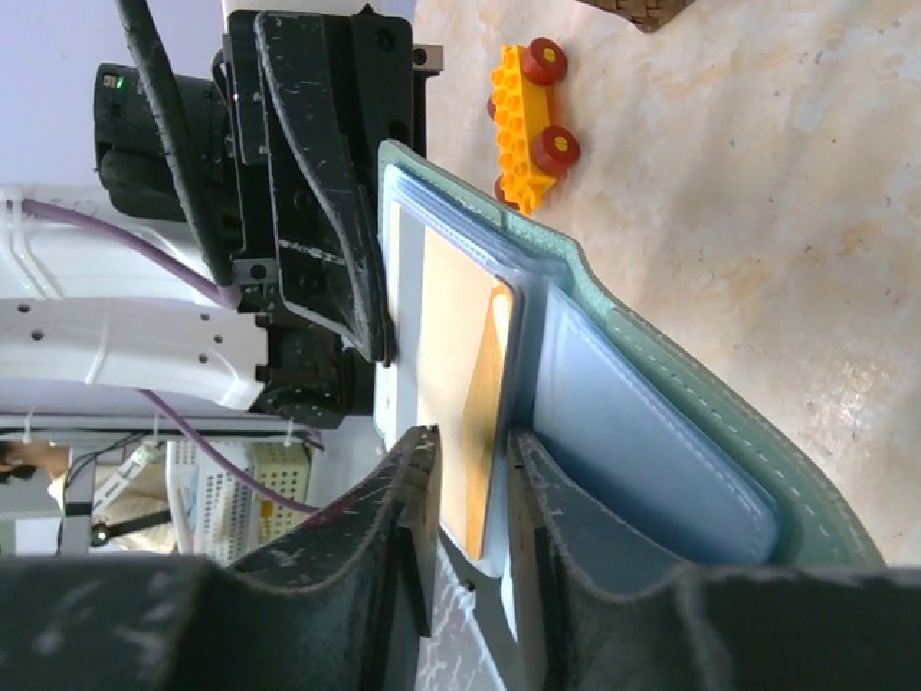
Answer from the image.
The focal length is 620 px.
Query: the fingertips are the origin. camera axes are x right, y down, z forward. where is the yellow toy, in centimeters?
Result: (3.5, -14.2, 21.9)
